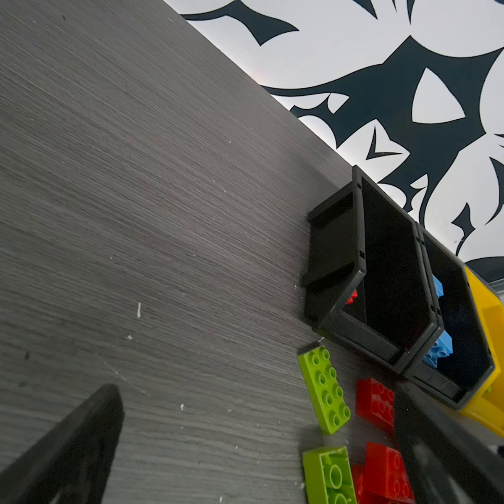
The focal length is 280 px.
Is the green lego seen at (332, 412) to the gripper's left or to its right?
right

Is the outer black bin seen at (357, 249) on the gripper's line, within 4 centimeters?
no

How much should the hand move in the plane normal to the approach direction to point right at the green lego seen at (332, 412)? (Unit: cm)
right by 7.1 centimeters, down by 15.1 centimeters

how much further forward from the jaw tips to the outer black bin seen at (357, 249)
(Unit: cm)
roughly 16.2 centimeters

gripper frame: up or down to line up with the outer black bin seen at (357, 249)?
down

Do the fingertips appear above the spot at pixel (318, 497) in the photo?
yes

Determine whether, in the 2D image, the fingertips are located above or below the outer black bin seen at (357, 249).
below

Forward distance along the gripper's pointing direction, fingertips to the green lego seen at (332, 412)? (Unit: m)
roughly 0.097 meters

